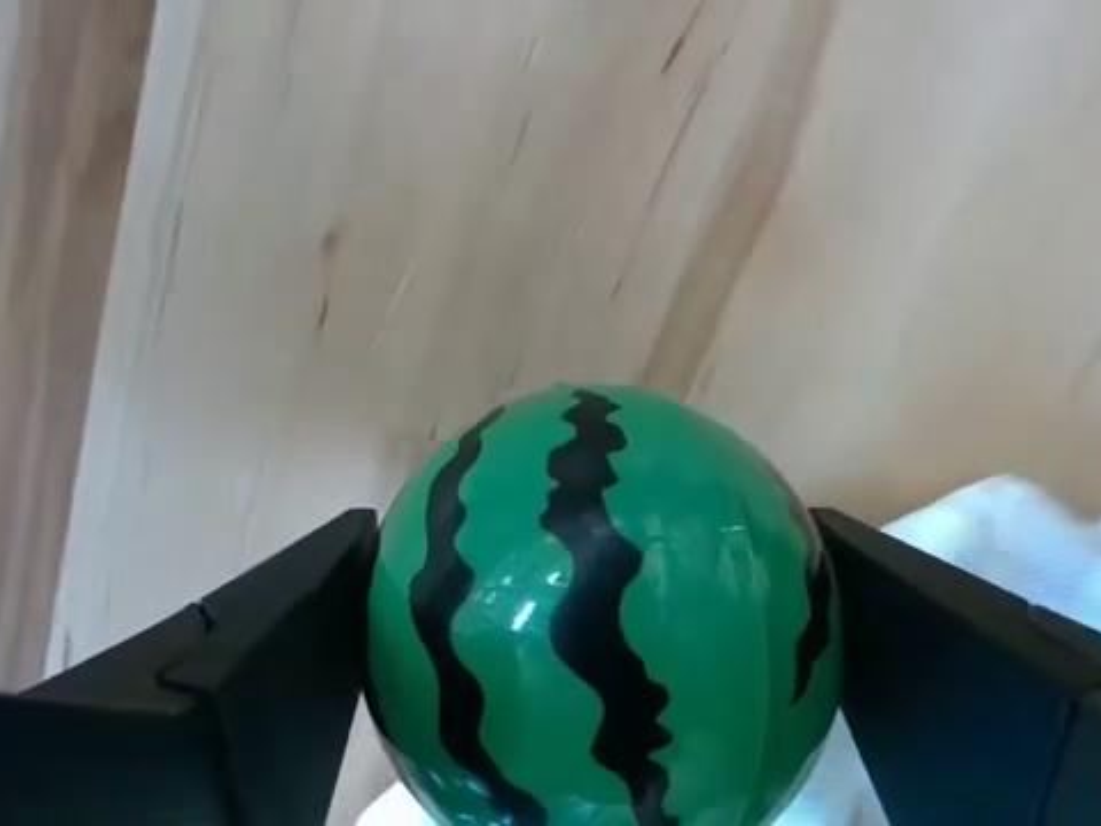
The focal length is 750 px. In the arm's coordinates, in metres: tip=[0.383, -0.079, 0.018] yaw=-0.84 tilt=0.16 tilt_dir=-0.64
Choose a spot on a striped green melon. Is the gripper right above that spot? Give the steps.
Striped green melon: pixel (590, 602)
Spot straight below the gripper: (606, 549)
Error right in the image: about -0.010 m
Error up in the image: about 0.013 m (measured in the arm's xy plane; from this camera angle, the point appears below the landing spot)
Image right, in the arm's axes = (cos(yaw), sin(yaw)) = (cos(-0.84), sin(-0.84)) = (0.667, -0.745)
Image up, in the arm's axes = (-sin(yaw), cos(yaw)) = (0.745, 0.667)
Move = error right * image right + error up * image up = -0.010 * (0.667, -0.745) + 0.013 * (0.745, 0.667) = (0.003, 0.016) m
Goal = tip + move = (0.383, -0.079) + (0.003, 0.016) = (0.386, -0.063) m
Length of the move = sqrt(0.003^2 + 0.016^2) = 0.016 m
Lined up (within 0.02 m)? 0.016 < 0.02, so yes
